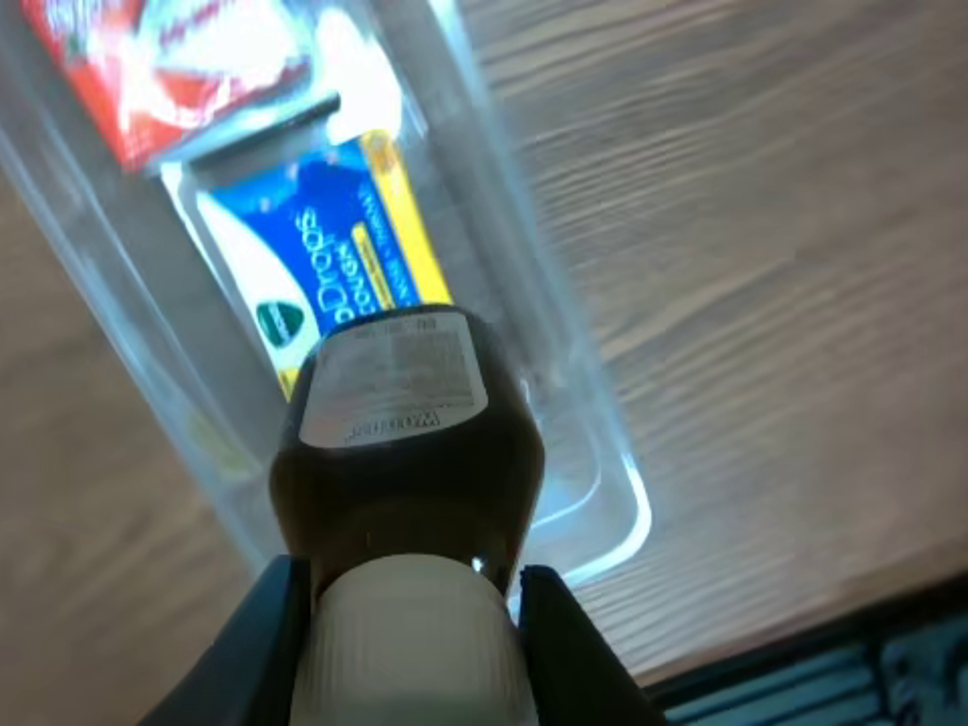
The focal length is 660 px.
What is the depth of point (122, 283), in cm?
29.1
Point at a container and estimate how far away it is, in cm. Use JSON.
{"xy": [122, 224], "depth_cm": 28.4}
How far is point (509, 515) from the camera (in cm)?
10.7
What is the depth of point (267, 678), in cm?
6.6
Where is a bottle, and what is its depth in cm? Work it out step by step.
Location: (404, 482)
Endpoints: (277, 514), (531, 514)
Apparent span = 531 - 277 = 254 px
True span ≈ 4.4 cm
Depth = focal length × true span / apparent span = 660 × 4.4 / 254 = 11.4 cm
